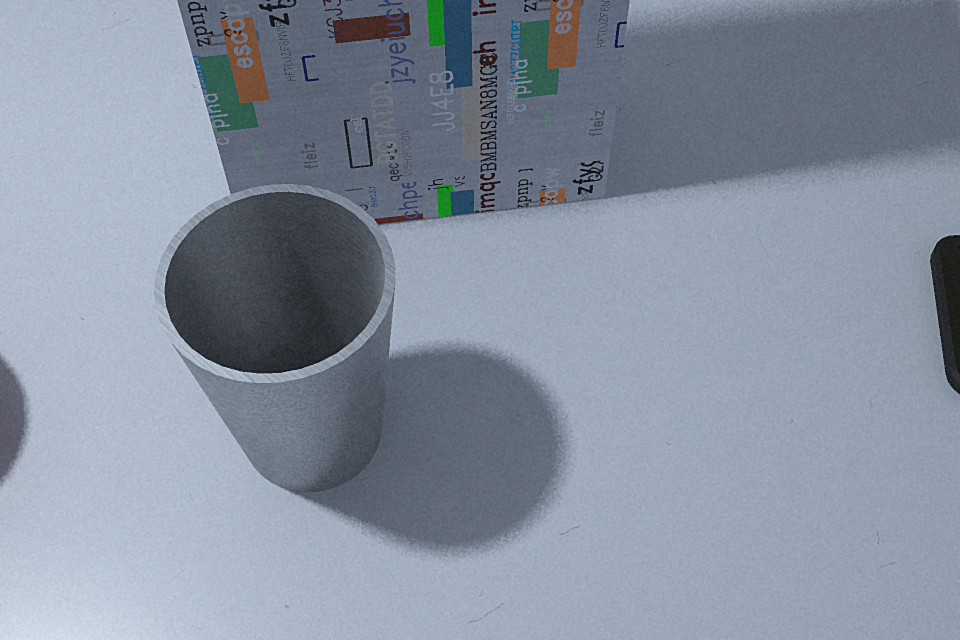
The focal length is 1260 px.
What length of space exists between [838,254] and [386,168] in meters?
0.175

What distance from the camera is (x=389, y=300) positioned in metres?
0.358

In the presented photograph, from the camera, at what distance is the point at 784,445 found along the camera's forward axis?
437 millimetres

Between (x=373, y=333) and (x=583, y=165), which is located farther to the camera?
(x=583, y=165)

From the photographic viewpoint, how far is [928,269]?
47.7cm

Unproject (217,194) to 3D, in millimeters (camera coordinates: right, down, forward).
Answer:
(-104, -50, 497)

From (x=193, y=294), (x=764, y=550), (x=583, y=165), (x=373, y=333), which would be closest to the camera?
(x=373, y=333)

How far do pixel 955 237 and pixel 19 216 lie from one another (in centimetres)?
36.0

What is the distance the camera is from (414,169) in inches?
18.25

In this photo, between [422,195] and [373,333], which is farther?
[422,195]

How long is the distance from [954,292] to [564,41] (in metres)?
0.173

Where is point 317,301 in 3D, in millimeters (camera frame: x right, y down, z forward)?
(-54, -6, 419)

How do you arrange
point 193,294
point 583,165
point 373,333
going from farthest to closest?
1. point 583,165
2. point 193,294
3. point 373,333

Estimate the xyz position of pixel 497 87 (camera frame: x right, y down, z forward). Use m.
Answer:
(0.006, -0.080, 0.433)

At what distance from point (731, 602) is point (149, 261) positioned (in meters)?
0.247

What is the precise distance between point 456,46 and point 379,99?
0.112 ft

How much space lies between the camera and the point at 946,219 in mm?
489

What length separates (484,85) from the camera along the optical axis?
43.1 cm

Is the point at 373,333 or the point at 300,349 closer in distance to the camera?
the point at 373,333

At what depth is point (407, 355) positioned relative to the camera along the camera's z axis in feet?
1.500

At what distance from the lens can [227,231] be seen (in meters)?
0.384

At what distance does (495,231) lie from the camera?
487mm

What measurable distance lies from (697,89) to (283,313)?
0.210 m
